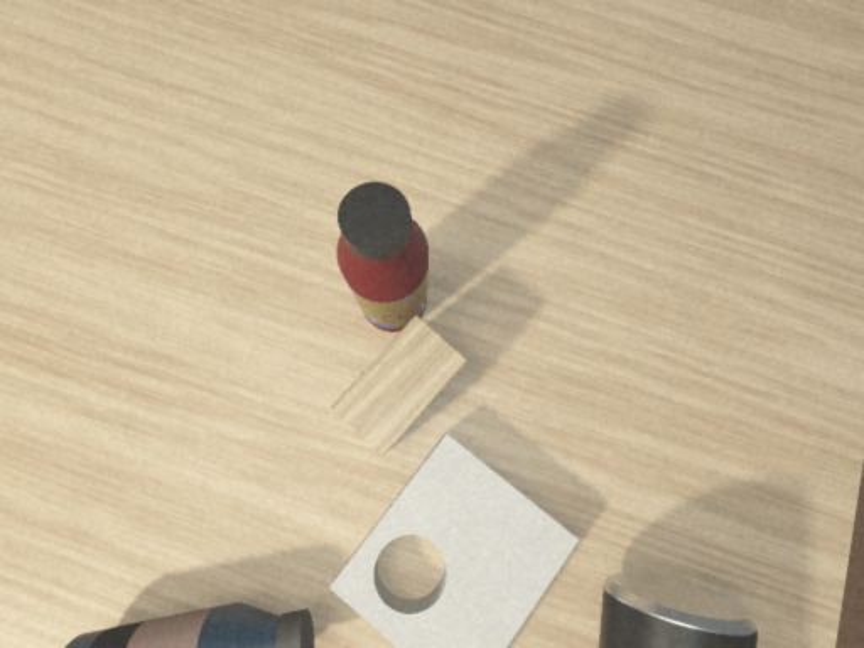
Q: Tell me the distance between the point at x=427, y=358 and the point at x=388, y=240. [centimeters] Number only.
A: 9.5
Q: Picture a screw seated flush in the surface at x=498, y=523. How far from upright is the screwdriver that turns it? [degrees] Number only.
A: 0
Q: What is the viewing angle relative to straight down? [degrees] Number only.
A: 12
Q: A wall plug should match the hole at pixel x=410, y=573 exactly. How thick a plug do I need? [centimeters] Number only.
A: 4.2
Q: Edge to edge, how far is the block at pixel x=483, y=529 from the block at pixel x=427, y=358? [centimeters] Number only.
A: 1.9
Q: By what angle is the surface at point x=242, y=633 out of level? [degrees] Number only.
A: 51
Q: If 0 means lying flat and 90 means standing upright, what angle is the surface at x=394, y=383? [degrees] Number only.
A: 0
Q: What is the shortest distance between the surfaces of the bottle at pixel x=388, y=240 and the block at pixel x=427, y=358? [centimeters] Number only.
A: 0.4
